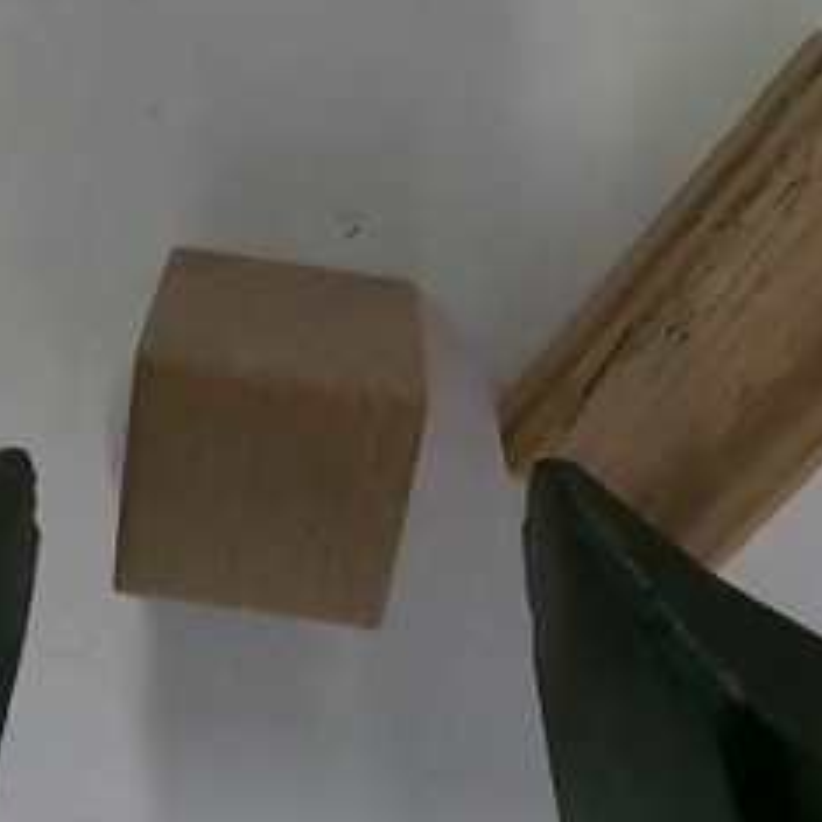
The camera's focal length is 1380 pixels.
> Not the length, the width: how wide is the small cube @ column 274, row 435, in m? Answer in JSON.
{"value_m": 0.029}
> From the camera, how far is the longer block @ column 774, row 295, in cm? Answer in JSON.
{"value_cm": 14.8}
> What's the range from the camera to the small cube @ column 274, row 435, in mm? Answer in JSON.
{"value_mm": 139}
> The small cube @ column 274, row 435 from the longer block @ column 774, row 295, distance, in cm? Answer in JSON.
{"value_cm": 5.6}
